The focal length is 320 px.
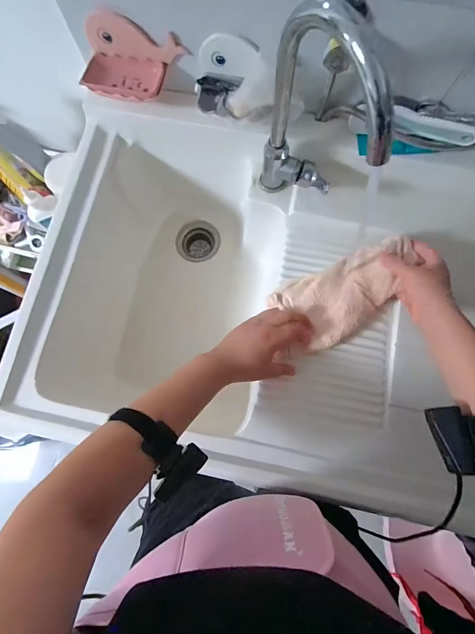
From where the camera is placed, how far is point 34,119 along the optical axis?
1132mm

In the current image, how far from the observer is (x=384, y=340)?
0.530m

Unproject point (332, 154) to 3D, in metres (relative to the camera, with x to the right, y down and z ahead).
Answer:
(0.181, -0.310, 0.613)

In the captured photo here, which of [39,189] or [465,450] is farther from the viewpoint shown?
[39,189]

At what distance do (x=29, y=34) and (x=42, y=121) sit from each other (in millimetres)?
240

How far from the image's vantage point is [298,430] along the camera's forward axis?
0.520 m

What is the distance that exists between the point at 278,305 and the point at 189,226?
38.6 centimetres

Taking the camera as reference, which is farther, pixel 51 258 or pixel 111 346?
pixel 111 346

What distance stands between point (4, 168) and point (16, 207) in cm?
9.2

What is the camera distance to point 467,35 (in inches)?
17.64

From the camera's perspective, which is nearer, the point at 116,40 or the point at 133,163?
the point at 116,40

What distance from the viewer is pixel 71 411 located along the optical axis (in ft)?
1.885

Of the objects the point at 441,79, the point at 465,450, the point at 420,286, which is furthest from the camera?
the point at 441,79

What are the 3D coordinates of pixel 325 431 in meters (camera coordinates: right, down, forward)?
(0.141, 0.183, 0.516)

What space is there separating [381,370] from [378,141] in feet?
1.127

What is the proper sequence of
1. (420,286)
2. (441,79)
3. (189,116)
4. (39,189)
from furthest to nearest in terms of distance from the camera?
1. (39,189)
2. (189,116)
3. (441,79)
4. (420,286)

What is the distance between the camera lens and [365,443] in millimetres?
497

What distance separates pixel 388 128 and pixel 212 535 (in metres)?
0.459

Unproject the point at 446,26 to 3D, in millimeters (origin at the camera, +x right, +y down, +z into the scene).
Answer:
(294, -408, 451)

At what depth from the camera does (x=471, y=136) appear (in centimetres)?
49.7

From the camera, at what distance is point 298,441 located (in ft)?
1.692

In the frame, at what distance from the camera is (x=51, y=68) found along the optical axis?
1.102 meters

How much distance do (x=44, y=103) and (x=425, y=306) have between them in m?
1.377
